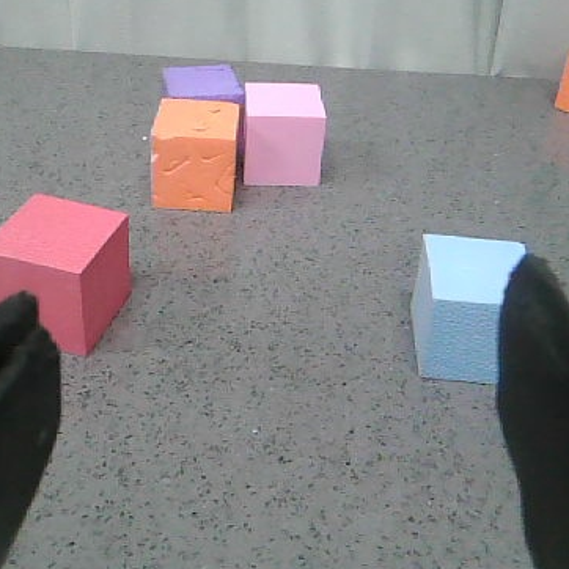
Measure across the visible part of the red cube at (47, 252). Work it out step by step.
True size ≈ 8.5 cm
Opposite edges: (2, 224), (124, 301)
Size in pixels = sqrt((124 - 2)^2 + (301 - 224)^2) = 144 px
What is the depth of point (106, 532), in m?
0.35
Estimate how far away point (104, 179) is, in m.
0.60
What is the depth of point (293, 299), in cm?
49.2
